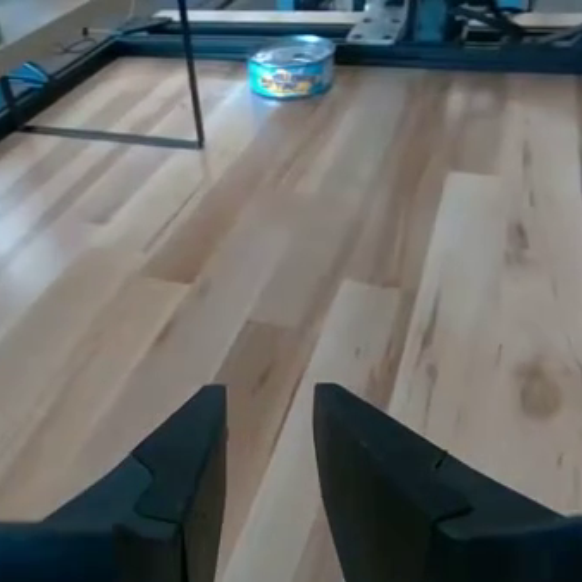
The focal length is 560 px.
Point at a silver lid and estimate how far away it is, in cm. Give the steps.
Location: (297, 50)
Edge pixels: (255, 53), (332, 47)
Apparent size = √((332 - 255)² + (53 - 47)²) = 77 px
Physical size ≈ 7.5 cm
Depth = focal length × physical size / apparent size = 560 × 7.5 / 77 = 54.5 cm
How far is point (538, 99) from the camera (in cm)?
48.6
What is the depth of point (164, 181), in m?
0.447
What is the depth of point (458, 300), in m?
0.314
